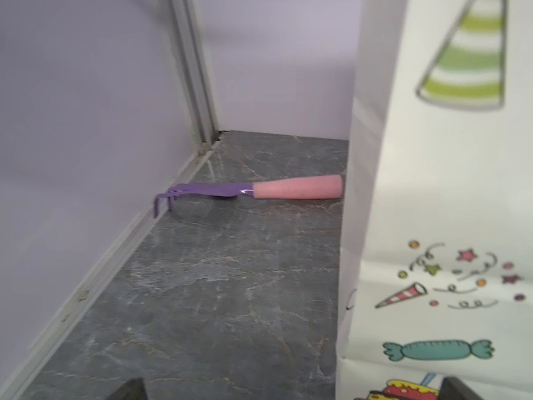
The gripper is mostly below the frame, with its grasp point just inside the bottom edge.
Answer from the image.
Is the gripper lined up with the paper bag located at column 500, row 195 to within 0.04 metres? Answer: Nope
